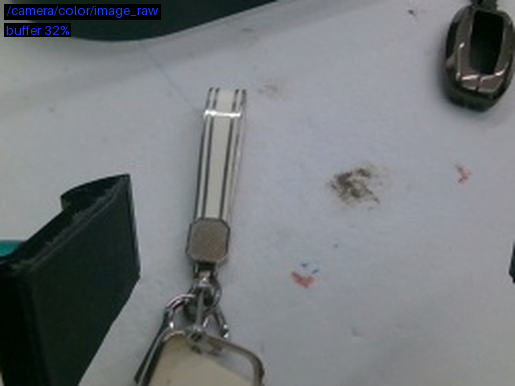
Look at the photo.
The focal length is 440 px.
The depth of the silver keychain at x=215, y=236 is 7 in.
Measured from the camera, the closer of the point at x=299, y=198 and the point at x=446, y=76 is the point at x=299, y=198.
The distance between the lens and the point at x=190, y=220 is 8 in.
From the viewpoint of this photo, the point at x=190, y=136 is 9 in away.
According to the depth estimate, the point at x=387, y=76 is 10 in from the camera.
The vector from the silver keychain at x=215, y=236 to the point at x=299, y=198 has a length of 2 in.
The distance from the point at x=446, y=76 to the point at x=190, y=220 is 6 in.
